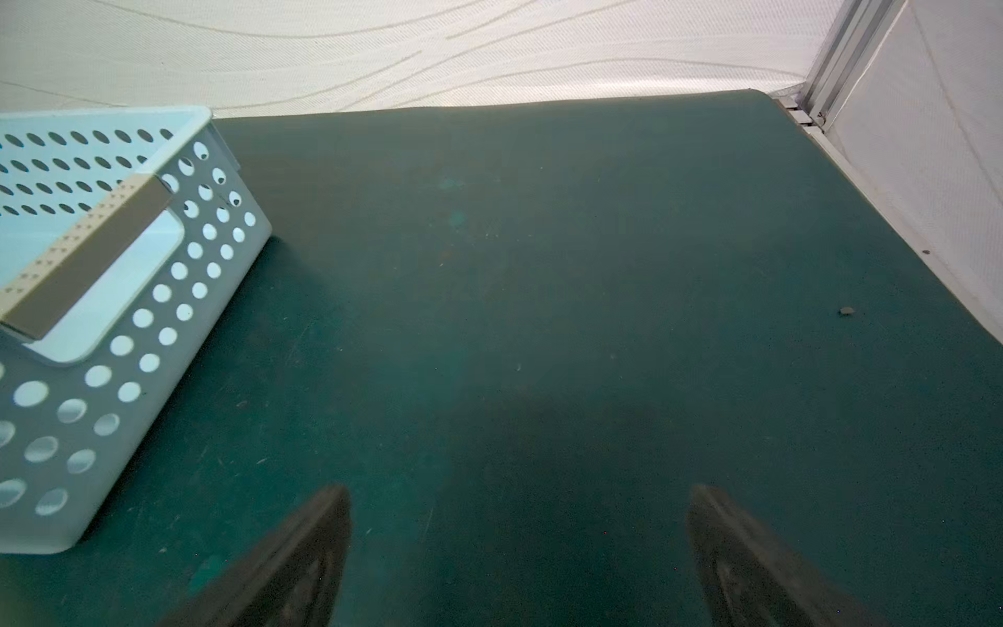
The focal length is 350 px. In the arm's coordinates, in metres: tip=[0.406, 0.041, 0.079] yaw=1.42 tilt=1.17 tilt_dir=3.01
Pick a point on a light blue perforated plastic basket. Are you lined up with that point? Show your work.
Light blue perforated plastic basket: pixel (168, 303)
Going straight down, the gripper lands at: (522, 549)
Gap right in the picture: about -0.190 m
Gap up in the picture: about 0.099 m
Picture right, in the arm's axes = (cos(yaw), sin(yaw)) = (cos(1.42), sin(1.42)) = (0.150, 0.989)
Picture up, in the arm's axes = (-sin(yaw), cos(yaw)) = (-0.989, 0.150)
Move = gap right * picture right + gap up * picture up = -0.190 * (0.150, 0.989) + 0.099 * (-0.989, 0.150) = (-0.126, -0.173) m
Goal = tip + move = (0.406, 0.041) + (-0.126, -0.173) = (0.280, -0.132) m
Length of the move = sqrt((-0.126)^2 + (-0.173)^2) = 0.214 m
Lined up (within 0.02 m)? 0.214 >= 0.02, so no
